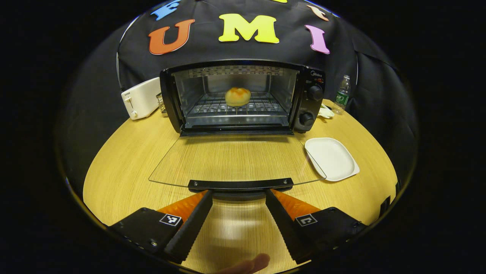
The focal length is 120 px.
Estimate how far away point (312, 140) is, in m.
0.254
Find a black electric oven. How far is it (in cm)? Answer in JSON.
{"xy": [303, 99], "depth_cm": 19.7}
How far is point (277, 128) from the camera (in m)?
0.261
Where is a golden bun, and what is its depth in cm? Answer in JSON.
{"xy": [238, 96], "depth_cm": 27.2}
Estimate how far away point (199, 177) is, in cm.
19.2
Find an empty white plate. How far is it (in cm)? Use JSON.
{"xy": [331, 158], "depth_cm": 20.9}
